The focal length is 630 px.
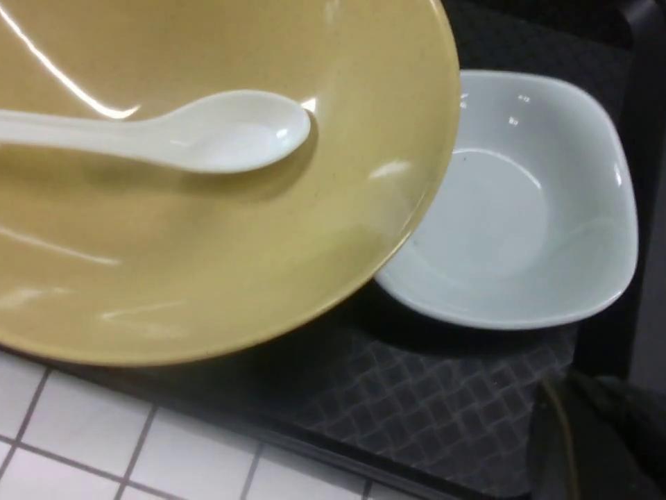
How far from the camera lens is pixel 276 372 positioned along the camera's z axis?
0.281 m

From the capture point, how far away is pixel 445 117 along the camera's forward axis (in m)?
0.236

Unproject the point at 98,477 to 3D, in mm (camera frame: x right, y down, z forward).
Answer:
(-98, 95, 264)

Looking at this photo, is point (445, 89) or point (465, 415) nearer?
point (445, 89)

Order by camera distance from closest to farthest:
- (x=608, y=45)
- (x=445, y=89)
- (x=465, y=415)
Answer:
(x=445, y=89)
(x=465, y=415)
(x=608, y=45)

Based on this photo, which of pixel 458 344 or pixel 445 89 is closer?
pixel 445 89

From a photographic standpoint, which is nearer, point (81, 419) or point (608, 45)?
point (81, 419)

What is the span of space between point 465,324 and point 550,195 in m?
0.093

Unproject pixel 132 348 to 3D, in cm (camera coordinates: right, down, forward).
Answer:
(-6.3, 3.1, 20.2)

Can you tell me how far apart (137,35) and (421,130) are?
14.4 cm

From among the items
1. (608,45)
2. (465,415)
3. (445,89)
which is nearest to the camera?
(445,89)

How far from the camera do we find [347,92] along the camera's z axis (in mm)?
280

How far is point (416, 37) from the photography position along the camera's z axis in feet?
0.841

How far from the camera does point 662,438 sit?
8.9cm

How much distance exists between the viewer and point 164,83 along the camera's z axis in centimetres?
30.2

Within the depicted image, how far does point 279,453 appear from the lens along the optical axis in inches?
10.66

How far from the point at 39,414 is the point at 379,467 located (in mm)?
147

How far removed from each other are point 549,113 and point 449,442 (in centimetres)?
16.5

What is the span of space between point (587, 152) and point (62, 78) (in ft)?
0.809

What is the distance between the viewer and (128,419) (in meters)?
0.273

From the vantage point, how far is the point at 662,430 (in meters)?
0.091

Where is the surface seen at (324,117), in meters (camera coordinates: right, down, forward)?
(-0.004, -0.060, 0.286)

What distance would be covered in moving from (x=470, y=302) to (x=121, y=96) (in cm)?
18.8
